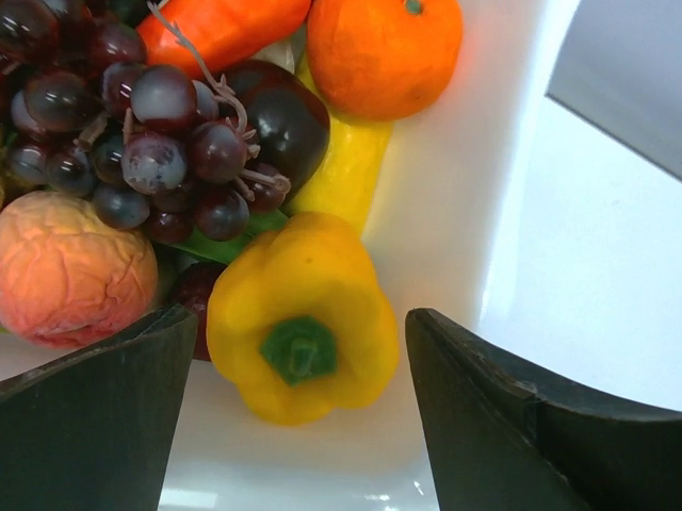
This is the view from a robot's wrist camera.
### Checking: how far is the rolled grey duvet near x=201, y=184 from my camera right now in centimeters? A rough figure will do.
Not in the image.

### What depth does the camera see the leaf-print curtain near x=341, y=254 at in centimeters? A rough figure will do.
No leaf-print curtain in view.

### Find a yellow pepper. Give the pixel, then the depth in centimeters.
x=301, y=289, 16 centimeters

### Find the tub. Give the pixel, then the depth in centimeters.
x=498, y=181, 17 centimeters

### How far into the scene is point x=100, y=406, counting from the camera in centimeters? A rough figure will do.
8 centimeters.

